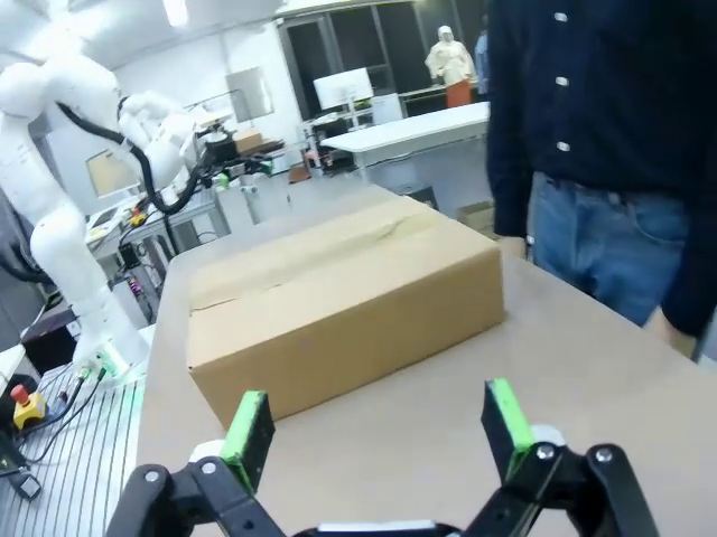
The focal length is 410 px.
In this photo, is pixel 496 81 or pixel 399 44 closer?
pixel 496 81

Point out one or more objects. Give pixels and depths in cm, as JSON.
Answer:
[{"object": "box", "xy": [336, 302], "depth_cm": 39.5}]

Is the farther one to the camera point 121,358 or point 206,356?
point 121,358

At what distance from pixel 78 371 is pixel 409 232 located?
0.772 metres

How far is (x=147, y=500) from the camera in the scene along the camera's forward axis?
0.268ft

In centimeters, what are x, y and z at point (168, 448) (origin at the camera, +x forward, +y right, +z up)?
(40.1, -22.0, -19.6)

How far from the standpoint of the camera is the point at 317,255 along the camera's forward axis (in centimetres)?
50.8

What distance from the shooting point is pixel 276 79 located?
479.3cm

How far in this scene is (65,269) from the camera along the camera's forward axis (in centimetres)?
65.2

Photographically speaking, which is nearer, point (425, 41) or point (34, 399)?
point (34, 399)

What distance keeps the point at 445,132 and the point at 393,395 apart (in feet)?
5.156

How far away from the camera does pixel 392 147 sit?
1.693 metres

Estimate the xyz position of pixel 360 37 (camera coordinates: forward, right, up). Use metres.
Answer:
(4.817, 0.009, 3.266)

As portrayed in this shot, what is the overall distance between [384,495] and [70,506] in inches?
22.58

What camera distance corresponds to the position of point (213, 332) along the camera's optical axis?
1.293ft

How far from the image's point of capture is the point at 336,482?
0.329 m

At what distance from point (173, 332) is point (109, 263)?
1.996m

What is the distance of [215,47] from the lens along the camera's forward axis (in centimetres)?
433.7
